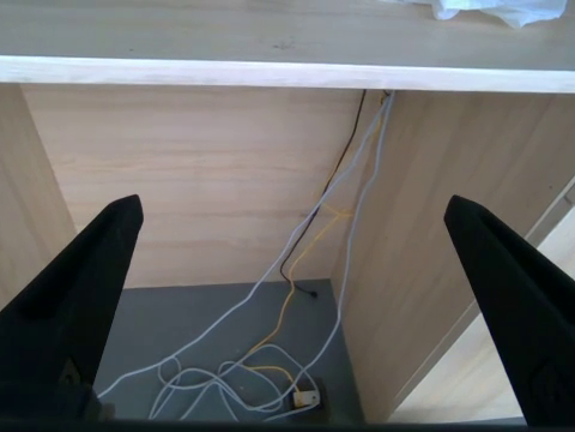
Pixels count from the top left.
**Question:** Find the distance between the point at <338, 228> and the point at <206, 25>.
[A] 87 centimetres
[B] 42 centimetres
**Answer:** [A]

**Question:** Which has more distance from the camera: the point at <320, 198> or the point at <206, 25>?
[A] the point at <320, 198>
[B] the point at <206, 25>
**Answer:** [A]

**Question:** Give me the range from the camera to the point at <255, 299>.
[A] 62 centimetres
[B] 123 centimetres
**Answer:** [B]

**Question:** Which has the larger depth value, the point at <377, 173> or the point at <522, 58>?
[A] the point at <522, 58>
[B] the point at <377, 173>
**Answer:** [B]

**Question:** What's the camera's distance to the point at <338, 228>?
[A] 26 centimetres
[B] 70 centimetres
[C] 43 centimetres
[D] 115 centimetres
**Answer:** [D]

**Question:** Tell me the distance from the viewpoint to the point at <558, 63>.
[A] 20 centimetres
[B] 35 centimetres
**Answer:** [B]

